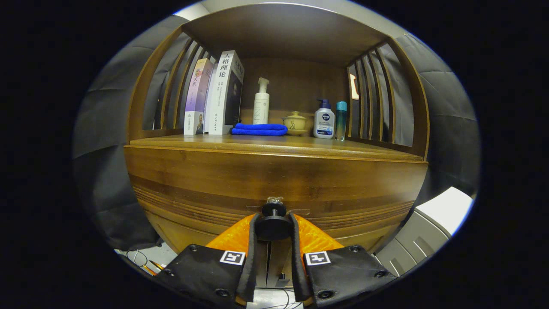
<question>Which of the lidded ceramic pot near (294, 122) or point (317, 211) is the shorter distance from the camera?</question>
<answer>point (317, 211)</answer>
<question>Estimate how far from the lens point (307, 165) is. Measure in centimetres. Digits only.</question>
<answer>14.2</answer>
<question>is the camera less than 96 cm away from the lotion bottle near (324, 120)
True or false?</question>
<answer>True.</answer>
